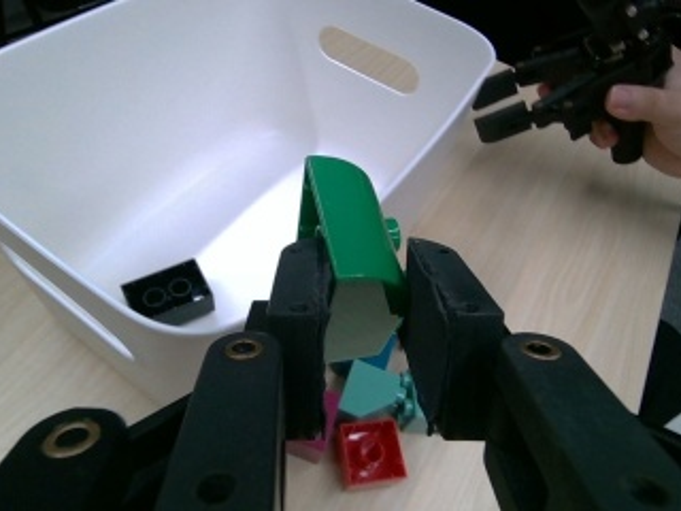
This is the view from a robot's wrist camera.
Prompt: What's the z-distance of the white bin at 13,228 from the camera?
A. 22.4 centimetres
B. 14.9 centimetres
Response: B.

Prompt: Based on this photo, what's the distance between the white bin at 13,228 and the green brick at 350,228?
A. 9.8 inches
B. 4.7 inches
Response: B.

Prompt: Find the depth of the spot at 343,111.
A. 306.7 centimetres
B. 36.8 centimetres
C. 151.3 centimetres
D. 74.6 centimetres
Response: B.

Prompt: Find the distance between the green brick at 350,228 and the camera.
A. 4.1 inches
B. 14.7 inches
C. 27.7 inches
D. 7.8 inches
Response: A.

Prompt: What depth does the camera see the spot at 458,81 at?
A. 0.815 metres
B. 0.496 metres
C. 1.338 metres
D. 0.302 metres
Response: D.

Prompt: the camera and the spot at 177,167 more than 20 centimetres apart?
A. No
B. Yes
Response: B.

